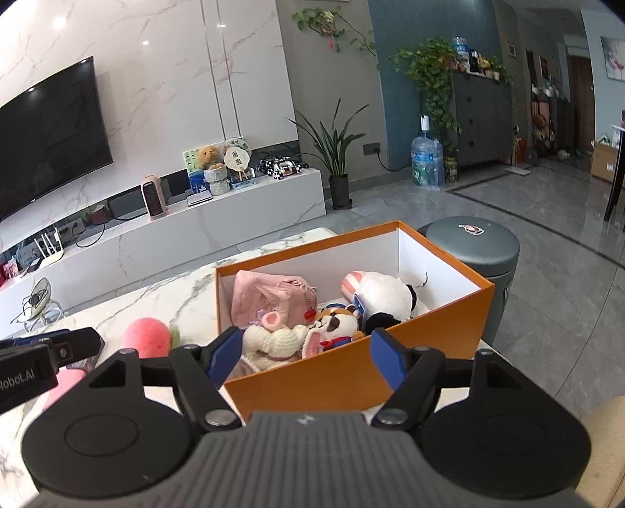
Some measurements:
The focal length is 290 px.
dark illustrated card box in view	No
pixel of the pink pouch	270,299
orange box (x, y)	344,371
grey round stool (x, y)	475,249
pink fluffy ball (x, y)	147,336
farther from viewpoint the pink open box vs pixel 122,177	Not found
